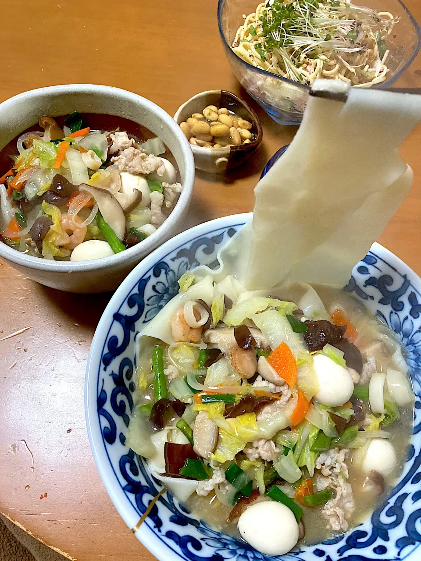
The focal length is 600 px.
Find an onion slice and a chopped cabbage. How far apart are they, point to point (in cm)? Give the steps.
Onion slice: at (376, 392), depth ~ 42.3 cm
Chopped cabbage: at (255, 308), depth ~ 43.1 cm
Offset across the image ~ 10.3 cm
Depth offset = 43.1 - 42.3 = 0.8 cm
Distance = sqrt(offset across the image**2 + depth offset**2) = sqrt(10.3**2 + 0.8**2) = 10.3 cm
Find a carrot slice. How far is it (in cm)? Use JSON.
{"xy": [284, 363], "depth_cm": 40.4}
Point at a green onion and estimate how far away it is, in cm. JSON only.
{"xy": [158, 374], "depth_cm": 42.0}
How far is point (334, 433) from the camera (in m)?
0.399
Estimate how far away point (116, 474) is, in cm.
36.5
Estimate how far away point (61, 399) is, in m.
0.452
